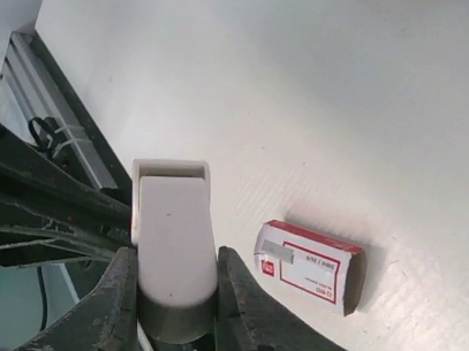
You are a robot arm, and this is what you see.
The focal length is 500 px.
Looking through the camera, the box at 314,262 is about 28.6 cm away.
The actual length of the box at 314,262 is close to 6.9 cm.
